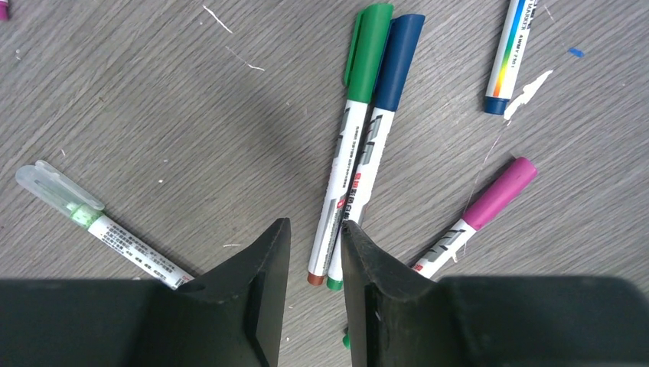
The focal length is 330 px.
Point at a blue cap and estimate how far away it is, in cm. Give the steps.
Position in the image: (406, 26)
Edges: (383, 57), (409, 64)
Span in pixels = √((409 - 383)² + (64 - 57)²) = 27 px
True span ≈ 1.2 cm
Distance from the camera = focal length × true span / span in pixels = 330 × 1.2 / 27 = 14.7 cm
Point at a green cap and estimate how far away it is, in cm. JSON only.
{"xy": [373, 19], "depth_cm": 14.1}
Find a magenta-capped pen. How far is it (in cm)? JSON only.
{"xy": [519, 175], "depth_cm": 16.0}
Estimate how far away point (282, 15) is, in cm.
15.0
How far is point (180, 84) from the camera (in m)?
0.159
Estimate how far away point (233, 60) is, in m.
0.156
